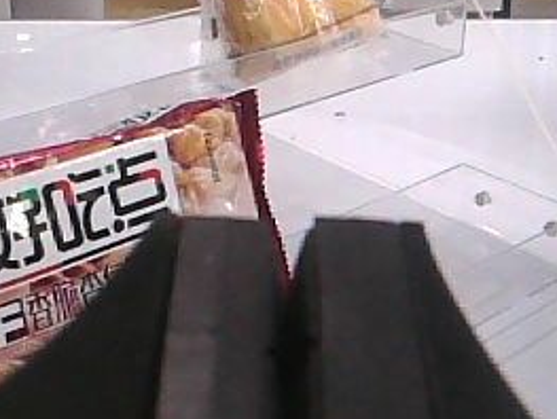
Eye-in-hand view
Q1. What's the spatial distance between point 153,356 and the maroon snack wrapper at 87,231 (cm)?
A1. 28

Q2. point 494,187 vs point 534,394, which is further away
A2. point 494,187

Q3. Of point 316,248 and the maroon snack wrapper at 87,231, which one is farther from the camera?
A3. maroon snack wrapper at 87,231

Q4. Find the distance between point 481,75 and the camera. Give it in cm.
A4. 80

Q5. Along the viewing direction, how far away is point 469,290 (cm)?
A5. 52

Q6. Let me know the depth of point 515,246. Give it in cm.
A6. 56

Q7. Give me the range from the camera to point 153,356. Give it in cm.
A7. 9

